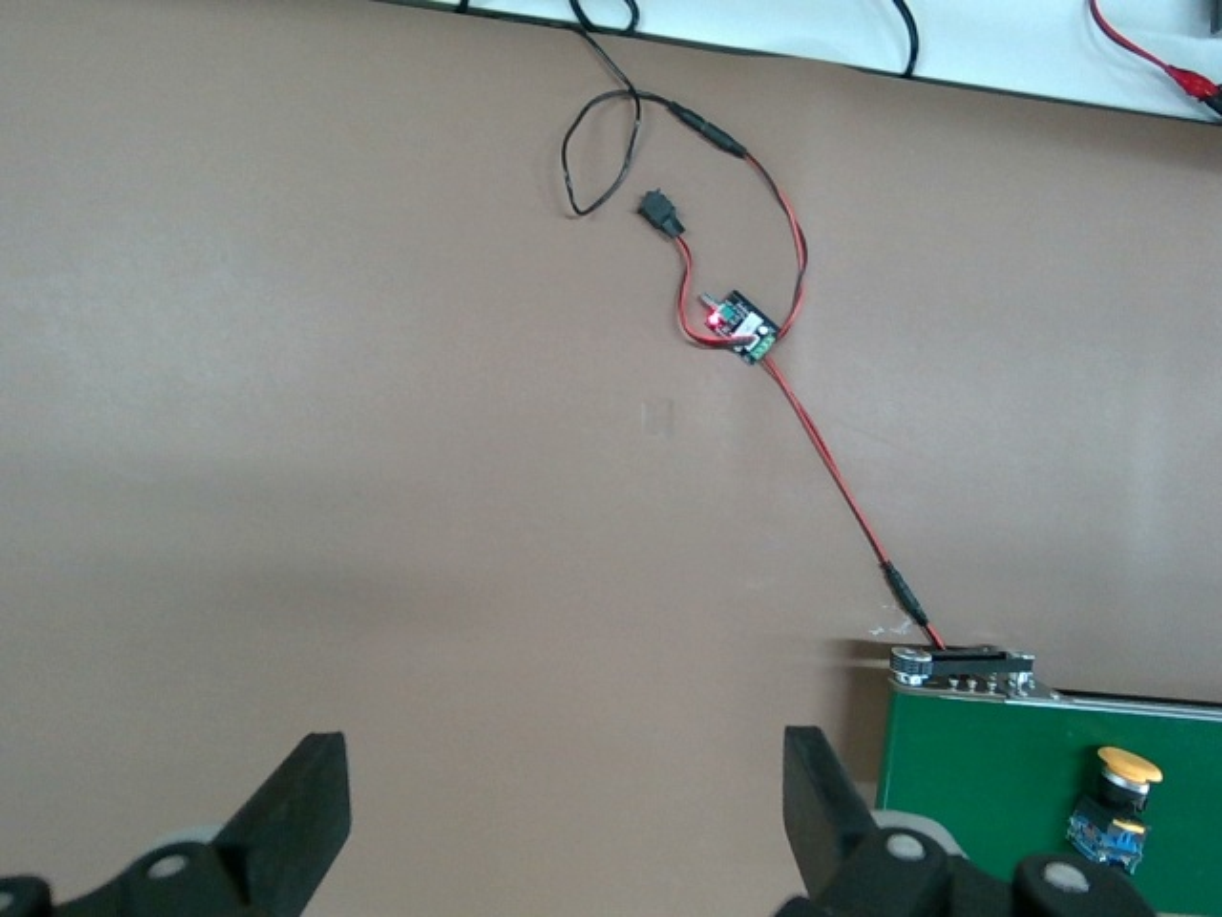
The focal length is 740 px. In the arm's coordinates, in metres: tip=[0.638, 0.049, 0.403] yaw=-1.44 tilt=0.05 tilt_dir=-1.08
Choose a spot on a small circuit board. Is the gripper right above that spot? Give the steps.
Small circuit board: at (736, 316)
Going straight down, the gripper lands at: (578, 511)
Error right in the picture ≈ 0.123 m
Error up in the picture ≈ 0.147 m
Picture right, in the arm's axes = (cos(yaw), sin(yaw)) = (cos(-1.44), sin(-1.44)) = (0.130, -0.991)
Picture up, in the arm's axes = (-sin(yaw), cos(yaw)) = (0.991, 0.130)
Move = error right * picture right + error up * picture up = 0.123 * (0.130, -0.991) + 0.147 * (0.991, 0.130) = (0.162, -0.103) m
Goal = tip + move = (0.638, 0.049) + (0.162, -0.103) = (0.800, -0.054) m
Distance to move = sqrt(0.162^2 + (-0.103)^2) = 0.192 m
Lined up (within 0.02 m)? 0.192 >= 0.02, so no
